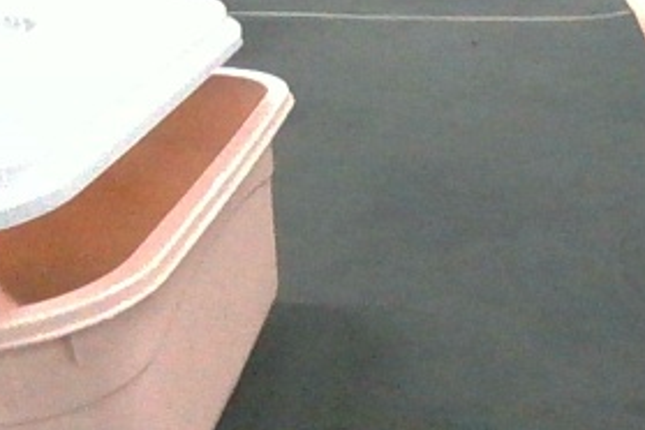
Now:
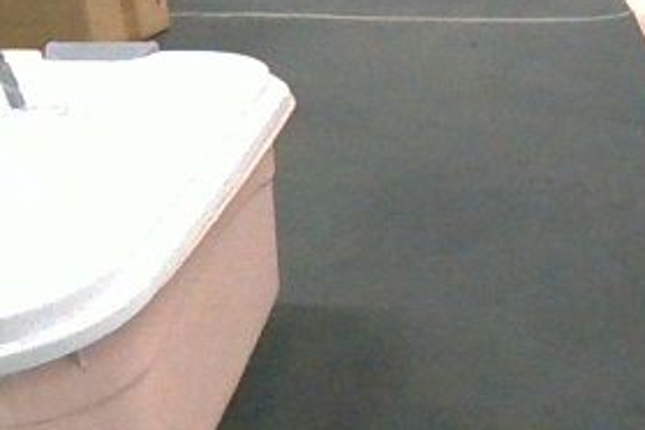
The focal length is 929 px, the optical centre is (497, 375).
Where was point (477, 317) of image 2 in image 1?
[476, 316]
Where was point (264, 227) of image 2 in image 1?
[263, 225]
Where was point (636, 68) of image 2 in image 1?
[636, 66]
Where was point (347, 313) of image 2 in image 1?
[346, 311]
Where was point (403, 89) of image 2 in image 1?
[402, 87]
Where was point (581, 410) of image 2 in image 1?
[580, 408]
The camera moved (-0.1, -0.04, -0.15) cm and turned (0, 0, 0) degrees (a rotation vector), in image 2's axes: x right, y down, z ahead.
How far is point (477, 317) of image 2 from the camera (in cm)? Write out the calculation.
Match in image 1: (476, 316)
Lens distortion: small
With the camera's turn undone = (476, 316) rotated by (0, 0, 0) degrees = (476, 316)
Shift in x = 476 - 477 = -1 px, too small to triangulate
Depth by eye: about 62.2 cm
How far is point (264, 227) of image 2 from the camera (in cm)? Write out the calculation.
Match in image 1: (263, 225)
Lens distortion: small
With the camera's turn undone = (263, 225) rotated by (0, 0, 0) degrees = (263, 225)
Shift in y = 225 - 227 = -2 px, too small to triangulate
Depth by eye: about 53.6 cm
